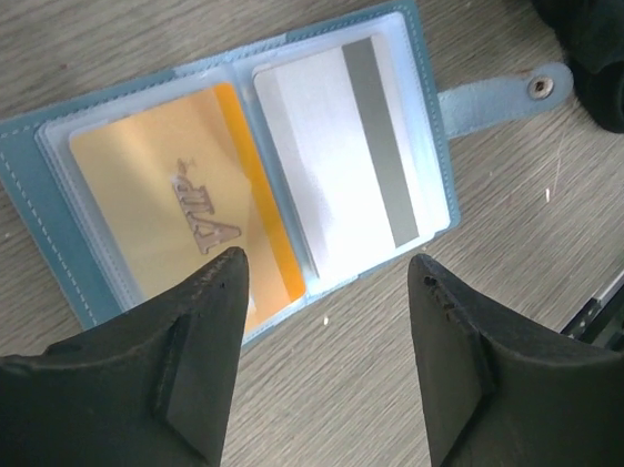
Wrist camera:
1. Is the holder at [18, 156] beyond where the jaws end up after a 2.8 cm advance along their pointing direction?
No.
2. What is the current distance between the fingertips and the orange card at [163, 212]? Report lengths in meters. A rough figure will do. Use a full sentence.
The straight-line distance between the gripper tips and the orange card at [163, 212] is 0.05 m.
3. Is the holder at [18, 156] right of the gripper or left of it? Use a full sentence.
The lateral correction needed for the holder at [18, 156] is to the left.
